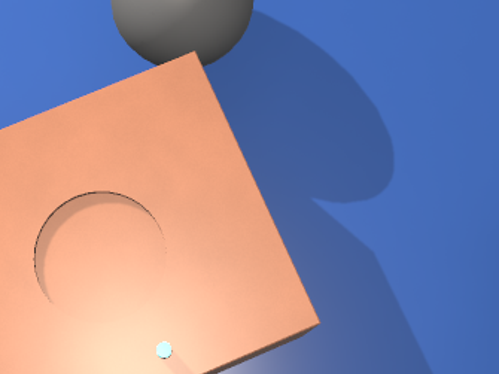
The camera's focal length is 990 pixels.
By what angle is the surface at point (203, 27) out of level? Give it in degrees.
approximately 50°
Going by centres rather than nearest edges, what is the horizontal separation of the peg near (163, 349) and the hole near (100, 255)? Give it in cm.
approximately 4.6 cm
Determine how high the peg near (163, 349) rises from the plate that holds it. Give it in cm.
approximately 0.7 cm
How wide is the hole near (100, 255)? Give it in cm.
approximately 5.4 cm
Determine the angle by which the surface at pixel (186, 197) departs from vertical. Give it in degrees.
approximately 90°
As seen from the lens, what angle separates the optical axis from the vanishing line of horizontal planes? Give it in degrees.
approximately 76°
